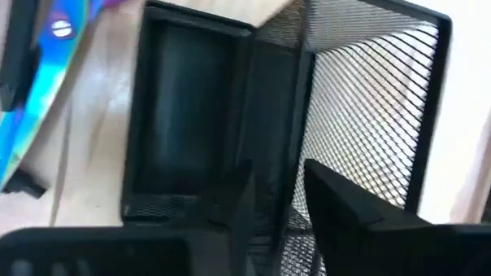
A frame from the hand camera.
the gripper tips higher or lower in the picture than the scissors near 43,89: lower
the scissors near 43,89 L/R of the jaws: left
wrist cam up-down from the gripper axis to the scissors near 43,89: up 2.9 cm
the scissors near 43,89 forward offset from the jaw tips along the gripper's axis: 2.9 cm
